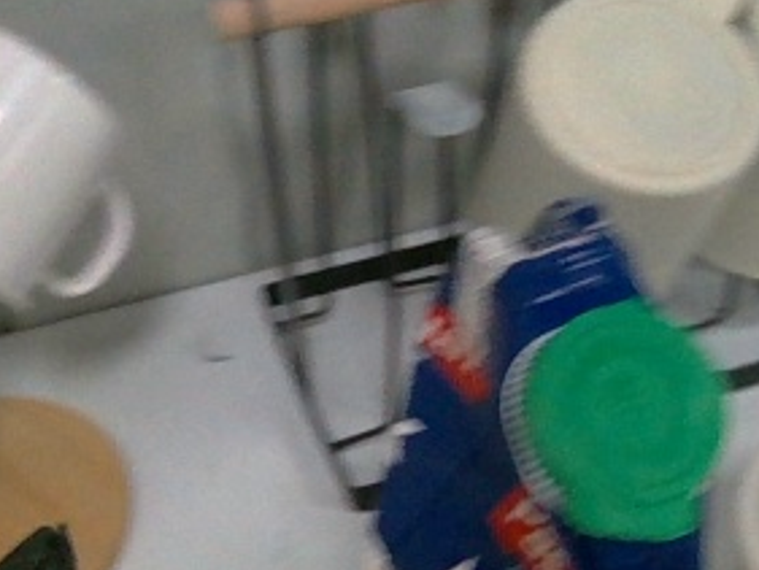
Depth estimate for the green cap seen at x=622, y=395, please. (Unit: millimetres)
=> 152 mm
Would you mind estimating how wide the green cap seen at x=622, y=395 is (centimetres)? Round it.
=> 3 cm
